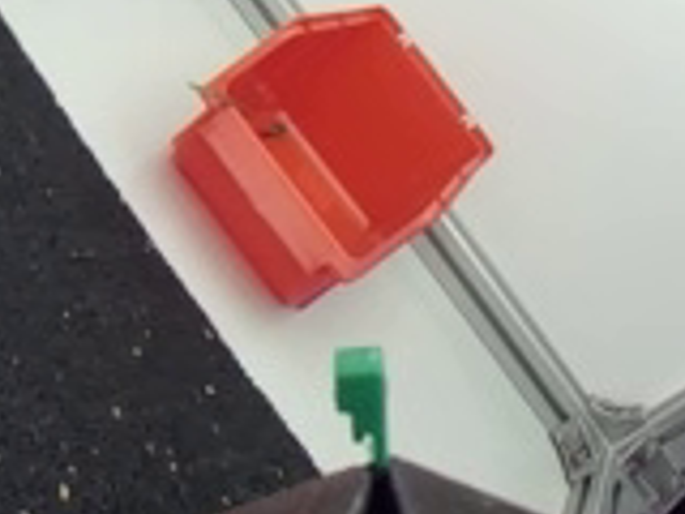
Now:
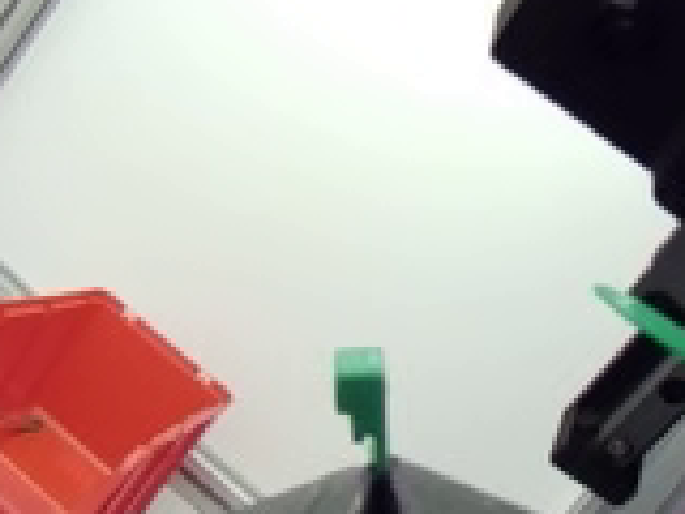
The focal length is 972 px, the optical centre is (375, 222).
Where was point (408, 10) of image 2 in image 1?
out of view
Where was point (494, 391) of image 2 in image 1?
out of view
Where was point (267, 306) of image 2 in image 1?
[531, 57]
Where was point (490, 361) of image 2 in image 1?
out of view
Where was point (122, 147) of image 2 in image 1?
out of view
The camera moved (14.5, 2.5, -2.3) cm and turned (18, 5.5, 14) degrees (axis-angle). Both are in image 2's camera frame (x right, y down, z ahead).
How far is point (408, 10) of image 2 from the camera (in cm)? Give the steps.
Same point in image 1: out of view, so can't triangulate
Depth by eye ~ 85.2 cm
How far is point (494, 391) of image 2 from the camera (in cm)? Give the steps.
Same point in image 1: out of view, so can't triangulate
Depth by eye ~ 82.3 cm
